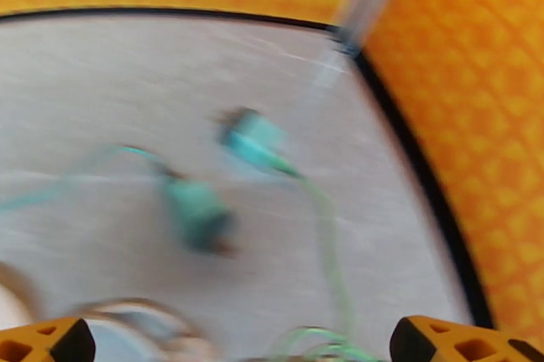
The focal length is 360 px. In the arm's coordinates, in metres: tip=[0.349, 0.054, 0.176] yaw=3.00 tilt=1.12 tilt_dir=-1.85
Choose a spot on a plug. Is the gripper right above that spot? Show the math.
Plug: pixel (201, 218)
Spot straight below the gripper: (185, 355)
Gap right in the picture ≈ 0.003 m
Gap up in the picture ≈ 0.095 m
Picture right, in the arm's axes = (cos(yaw), sin(yaw)) = (cos(3.00), sin(3.00)) = (-0.990, 0.141)
Picture up, in the arm's axes = (-sin(yaw), cos(yaw)) = (-0.141, -0.990)
Move = gap right × picture right + gap up × picture up = 0.003 × (-0.990, 0.141) + 0.095 × (-0.141, -0.990) = (-0.016, -0.094) m
Target = tip + move = (0.349, 0.054) + (-0.016, -0.094) = (0.333, -0.040) m
Distance to move = √((-0.016)² + (-0.094)²) = 0.095 m
Lined up (within 0.02 m)? 0.095 ≥ 0.02, so no
